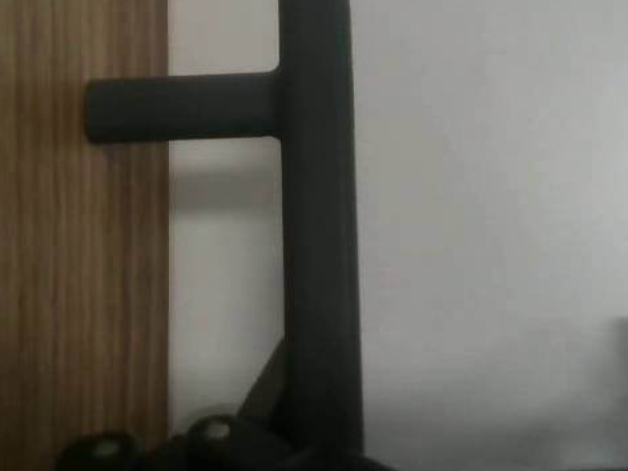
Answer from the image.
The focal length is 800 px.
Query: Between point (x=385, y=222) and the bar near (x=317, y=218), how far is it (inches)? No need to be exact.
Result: Approximately 3 inches.
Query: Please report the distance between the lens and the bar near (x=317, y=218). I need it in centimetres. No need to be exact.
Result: Approximately 14 centimetres.
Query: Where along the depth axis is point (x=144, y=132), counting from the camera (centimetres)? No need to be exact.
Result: Approximately 16 centimetres.
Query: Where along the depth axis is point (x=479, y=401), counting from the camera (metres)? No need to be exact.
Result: Approximately 0.21 metres.
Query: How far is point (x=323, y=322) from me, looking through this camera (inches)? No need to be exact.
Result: Approximately 5 inches.
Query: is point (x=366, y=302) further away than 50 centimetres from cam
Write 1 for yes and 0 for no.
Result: 0
